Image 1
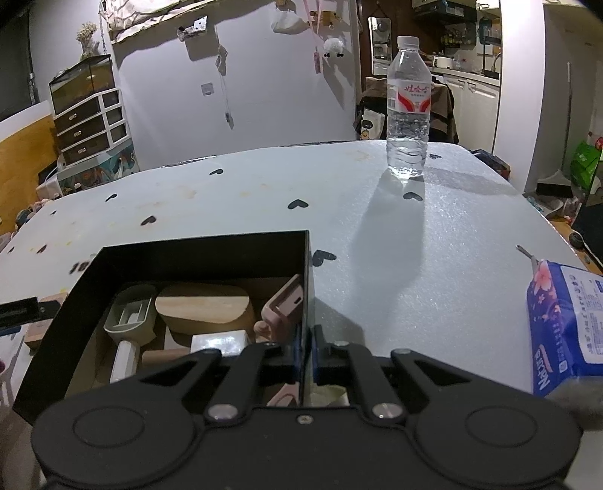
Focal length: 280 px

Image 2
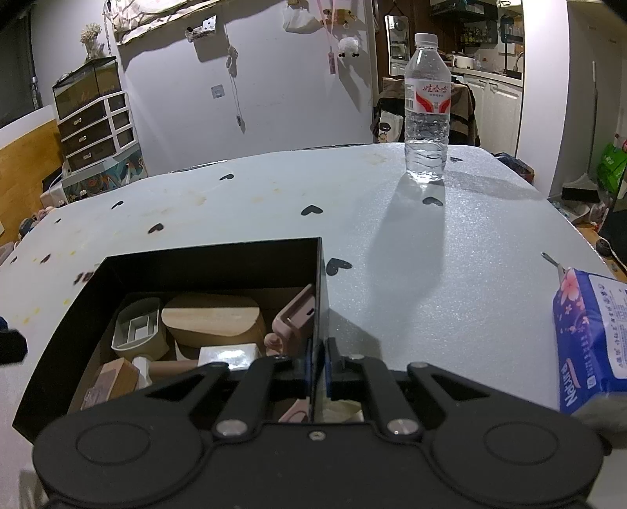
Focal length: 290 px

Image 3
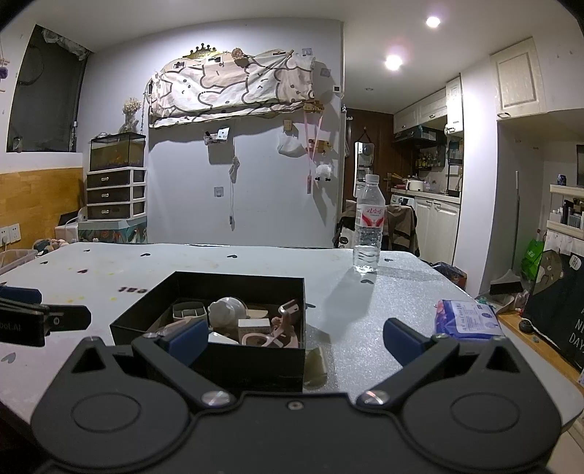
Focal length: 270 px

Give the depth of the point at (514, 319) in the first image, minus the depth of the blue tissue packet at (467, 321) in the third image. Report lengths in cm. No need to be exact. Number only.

-9

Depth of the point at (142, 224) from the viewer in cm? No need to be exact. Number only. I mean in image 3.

140

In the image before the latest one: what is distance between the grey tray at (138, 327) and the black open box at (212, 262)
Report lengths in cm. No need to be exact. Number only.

10

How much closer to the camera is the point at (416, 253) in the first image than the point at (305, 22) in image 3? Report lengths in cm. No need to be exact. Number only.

90

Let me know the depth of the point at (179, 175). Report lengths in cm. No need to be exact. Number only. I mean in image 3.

140

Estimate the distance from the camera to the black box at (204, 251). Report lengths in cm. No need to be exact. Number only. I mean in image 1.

21

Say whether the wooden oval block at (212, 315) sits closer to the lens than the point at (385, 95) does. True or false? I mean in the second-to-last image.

True.

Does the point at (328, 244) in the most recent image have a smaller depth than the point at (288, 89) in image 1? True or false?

False.

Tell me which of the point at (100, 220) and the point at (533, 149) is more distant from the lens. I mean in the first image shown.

point at (533, 149)

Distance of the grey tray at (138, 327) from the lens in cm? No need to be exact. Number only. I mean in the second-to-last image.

21

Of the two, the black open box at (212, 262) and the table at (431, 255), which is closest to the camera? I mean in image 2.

black open box

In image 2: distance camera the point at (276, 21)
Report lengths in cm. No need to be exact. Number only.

84

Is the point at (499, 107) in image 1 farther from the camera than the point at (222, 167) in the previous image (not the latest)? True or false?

True.

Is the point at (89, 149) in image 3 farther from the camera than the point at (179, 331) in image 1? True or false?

True.

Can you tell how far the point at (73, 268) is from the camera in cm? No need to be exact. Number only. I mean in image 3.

52

